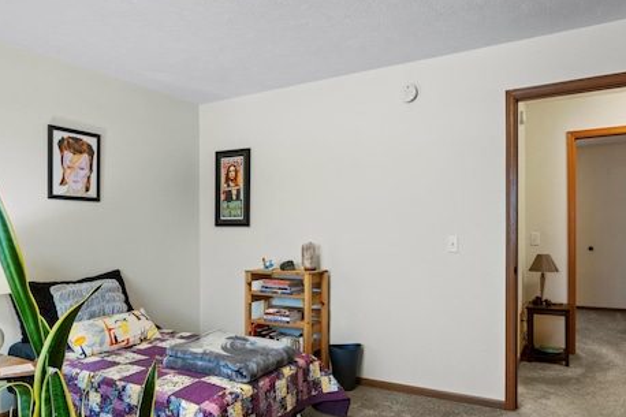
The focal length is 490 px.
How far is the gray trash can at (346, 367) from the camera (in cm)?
351.8
